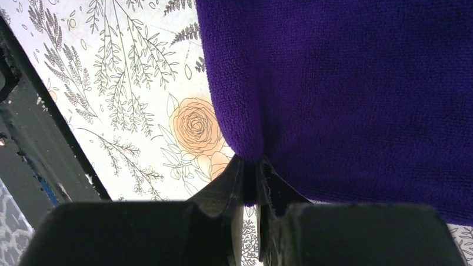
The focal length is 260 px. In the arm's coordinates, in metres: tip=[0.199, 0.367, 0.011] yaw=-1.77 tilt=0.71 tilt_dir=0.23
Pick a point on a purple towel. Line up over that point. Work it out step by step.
Purple towel: pixel (352, 66)
Where the gripper would land: (250, 157)
Offset right in the image ≈ 0.052 m
Offset up in the image ≈ 0.052 m
Image right, in the arm's axes = (cos(yaw), sin(yaw)) = (cos(-1.77), sin(-1.77)) = (-0.198, -0.980)
Image up, in the arm's axes = (-sin(yaw), cos(yaw)) = (0.980, -0.198)
Move = offset right × image right + offset up × image up = 0.052 × (-0.198, -0.980) + 0.052 × (0.980, -0.198) = (0.041, -0.061) m
Target = tip + move = (0.199, 0.367) + (0.041, -0.061) = (0.240, 0.306) m
Length of the move = √(0.041² + (-0.061)²) = 0.073 m
Lined up before moving (within 0.02 m)? 0.073 ≥ 0.02, so no
